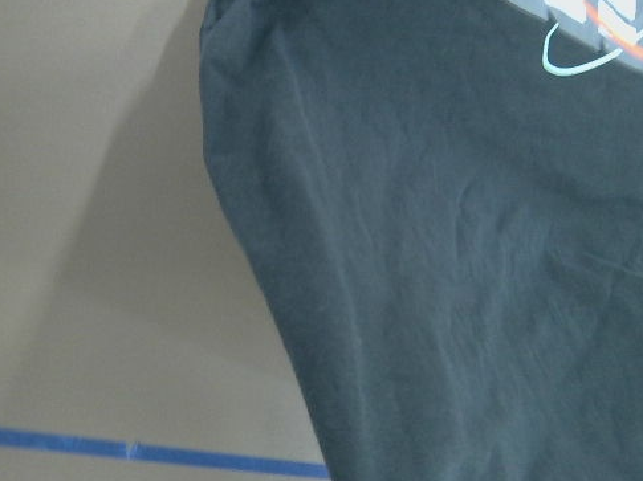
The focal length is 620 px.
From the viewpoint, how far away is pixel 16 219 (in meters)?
0.339

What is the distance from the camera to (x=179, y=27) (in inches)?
14.31

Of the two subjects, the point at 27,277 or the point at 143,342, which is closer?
the point at 27,277

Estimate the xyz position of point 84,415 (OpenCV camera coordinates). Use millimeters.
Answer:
(-138, 102, 357)

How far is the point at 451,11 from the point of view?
0.410 metres

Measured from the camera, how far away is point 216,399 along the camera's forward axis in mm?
388

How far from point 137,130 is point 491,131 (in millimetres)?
231

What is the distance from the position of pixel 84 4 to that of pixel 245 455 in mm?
286

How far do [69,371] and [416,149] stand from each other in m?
0.248

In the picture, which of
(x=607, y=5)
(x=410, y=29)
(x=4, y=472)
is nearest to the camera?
(x=4, y=472)

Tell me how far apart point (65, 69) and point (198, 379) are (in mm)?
195

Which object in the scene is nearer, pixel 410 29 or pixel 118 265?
pixel 118 265

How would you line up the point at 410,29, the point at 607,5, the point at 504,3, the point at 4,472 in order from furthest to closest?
the point at 607,5
the point at 504,3
the point at 410,29
the point at 4,472

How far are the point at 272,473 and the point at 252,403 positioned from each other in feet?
0.163

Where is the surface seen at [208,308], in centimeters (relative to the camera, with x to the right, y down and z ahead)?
(-7.0, 4.2, 38.0)

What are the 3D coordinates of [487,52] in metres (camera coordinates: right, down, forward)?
(0.112, -0.128, 0.422)

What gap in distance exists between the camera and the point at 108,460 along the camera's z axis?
1.184ft

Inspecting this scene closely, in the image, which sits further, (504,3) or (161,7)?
(504,3)

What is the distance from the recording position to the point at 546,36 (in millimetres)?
440

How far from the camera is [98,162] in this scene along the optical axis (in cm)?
35.3

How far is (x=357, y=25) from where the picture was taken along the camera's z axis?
38.5cm

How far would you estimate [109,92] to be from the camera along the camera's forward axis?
0.353m

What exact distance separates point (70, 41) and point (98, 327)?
0.528 ft
